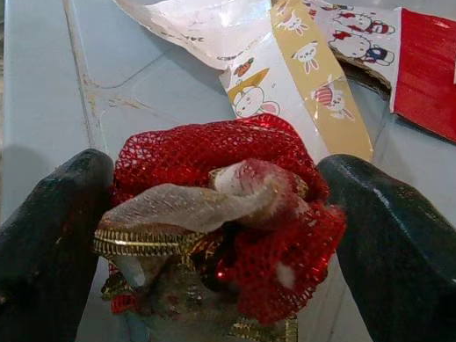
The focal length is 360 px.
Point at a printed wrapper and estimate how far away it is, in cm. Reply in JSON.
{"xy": [278, 65], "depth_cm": 14.6}
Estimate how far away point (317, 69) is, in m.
0.136
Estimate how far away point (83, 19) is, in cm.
18.8
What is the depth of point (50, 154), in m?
0.129
